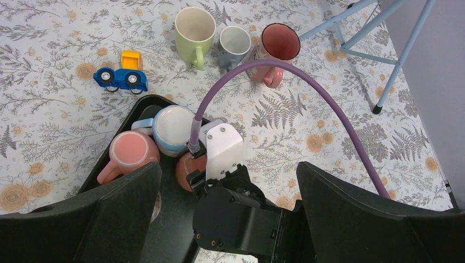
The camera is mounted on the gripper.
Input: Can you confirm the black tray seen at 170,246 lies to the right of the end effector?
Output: no
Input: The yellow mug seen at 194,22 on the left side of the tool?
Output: yes
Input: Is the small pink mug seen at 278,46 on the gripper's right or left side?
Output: Easy: right.
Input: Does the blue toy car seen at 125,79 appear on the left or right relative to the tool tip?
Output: Pretty sure it's left.
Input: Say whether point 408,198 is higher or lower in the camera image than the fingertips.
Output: In the camera image, point 408,198 appears lower than the fingertips.
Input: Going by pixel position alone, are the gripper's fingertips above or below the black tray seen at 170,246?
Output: The gripper's fingertips appear above the black tray seen at 170,246 in the photo.
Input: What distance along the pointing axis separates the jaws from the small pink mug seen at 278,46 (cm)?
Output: Estimated 40.8 cm.
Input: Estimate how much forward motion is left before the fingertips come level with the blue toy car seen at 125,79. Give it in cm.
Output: Looks like 28.7 cm.
